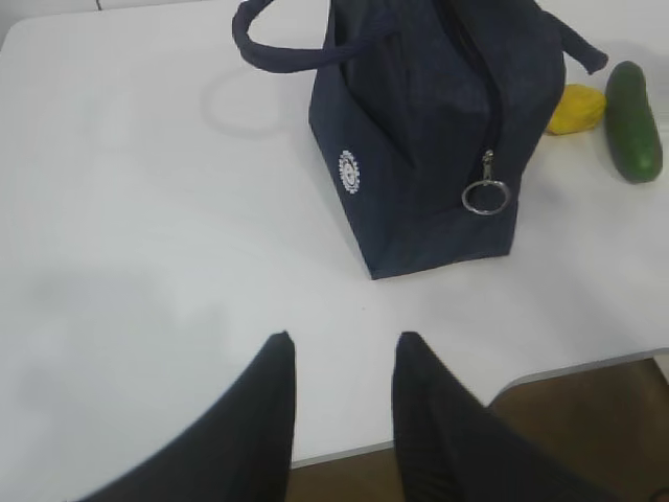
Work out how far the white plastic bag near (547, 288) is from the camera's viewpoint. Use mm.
Not in frame
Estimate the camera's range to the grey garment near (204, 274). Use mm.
Not found
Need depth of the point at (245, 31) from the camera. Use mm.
348
